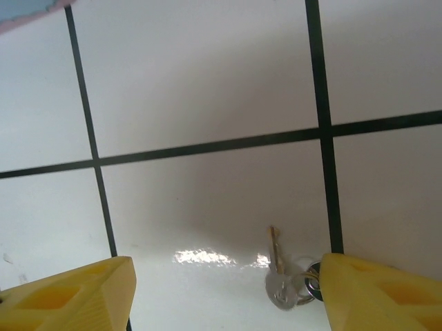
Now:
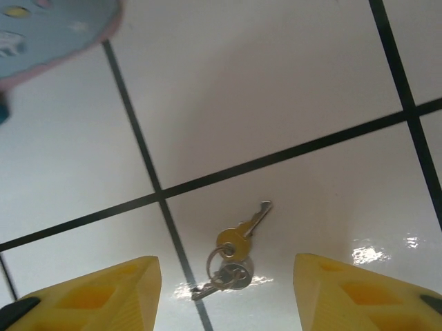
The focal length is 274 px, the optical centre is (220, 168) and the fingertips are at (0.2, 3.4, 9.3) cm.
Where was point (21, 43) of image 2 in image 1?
out of view
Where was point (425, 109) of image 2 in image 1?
[340, 131]
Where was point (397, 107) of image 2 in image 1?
[314, 123]
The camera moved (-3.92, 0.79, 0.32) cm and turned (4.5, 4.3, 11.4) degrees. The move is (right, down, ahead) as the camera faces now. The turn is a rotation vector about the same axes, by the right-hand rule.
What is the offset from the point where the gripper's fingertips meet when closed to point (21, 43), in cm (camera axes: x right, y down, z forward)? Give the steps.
Match in image 1: out of view, so can't triangulate
Depth by eye ~ 10.0 cm
Right of the camera = (x - centre x) * depth / focal length = (21 - 220) * 10.0 / 274 = -7.3 cm
Down from the camera = (y - centre y) * depth / focal length = (43 - 168) * 10.0 / 274 = -4.6 cm
Offset = (right, down, depth) - fingertips = (-7.3, -4.6, 10.0) - (0.2, 3.4, 9.3) = (-7.5, -8.0, 0.7) cm
Between the fingers? no
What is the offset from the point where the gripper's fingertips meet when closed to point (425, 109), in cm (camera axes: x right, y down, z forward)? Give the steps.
Match in image 1: (340, 131)
Lens distortion: small
With the camera's turn undone = (340, 131) rotated by (-4.5, -4.3, -11.4) degrees = (308, 133)
Parallax in x = 308 - 425 = -117 px
Pixels from centre = 308 - 220 = 88 px
Depth = (focal length * move right - pixels from centre * move ahead) / parallax = (274 * (-3.92) - 88 * 0.32) / (-117) = (-1074.08 - 28.16) / (-117) = -1102.24 / (-117) = 9.4 cm
Right of the camera = (x - centre x) * depth / focal length = (425 - 220) * 9.4 / 274 = 7.0 cm
Down from the camera = (y - centre y) * depth / focal length = (109 - 168) * 9.4 / 274 = -2.0 cm
Offset = (right, down, depth) - fingertips = (7.0, -2.0, 9.4) - (0.2, 3.4, 9.3) = (6.8, -5.4, 0.1) cm
Between the fingers? no
